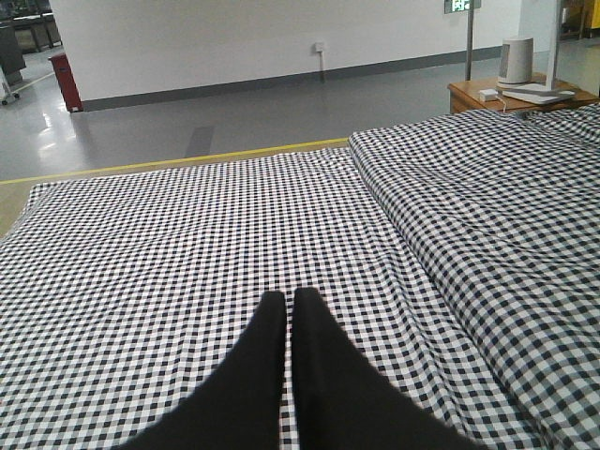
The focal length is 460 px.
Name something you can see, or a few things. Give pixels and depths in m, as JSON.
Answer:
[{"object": "checked sheet", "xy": [187, 244], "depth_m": 1.058}]

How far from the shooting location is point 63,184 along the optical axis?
4.931ft

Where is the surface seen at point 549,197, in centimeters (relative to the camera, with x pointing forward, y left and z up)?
(88.8, -49.3, 1.7)

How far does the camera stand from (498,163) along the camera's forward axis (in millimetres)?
1067

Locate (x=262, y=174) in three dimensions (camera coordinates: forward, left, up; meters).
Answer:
(1.372, 0.079, 0.092)

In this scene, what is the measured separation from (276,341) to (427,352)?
666 mm

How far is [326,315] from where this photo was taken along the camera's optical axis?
0.334ft

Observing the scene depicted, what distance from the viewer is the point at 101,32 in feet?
13.372

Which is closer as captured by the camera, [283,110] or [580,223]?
[580,223]

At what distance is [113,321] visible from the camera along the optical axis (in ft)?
2.762

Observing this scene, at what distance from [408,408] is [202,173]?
55.35 inches

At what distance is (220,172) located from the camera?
4.695 ft

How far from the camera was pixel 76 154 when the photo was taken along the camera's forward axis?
10.983 ft

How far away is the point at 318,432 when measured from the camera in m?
0.064

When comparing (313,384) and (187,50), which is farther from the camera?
(187,50)

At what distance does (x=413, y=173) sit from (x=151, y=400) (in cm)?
75.0

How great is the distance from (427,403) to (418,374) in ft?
0.156

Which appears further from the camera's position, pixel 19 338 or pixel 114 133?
pixel 114 133
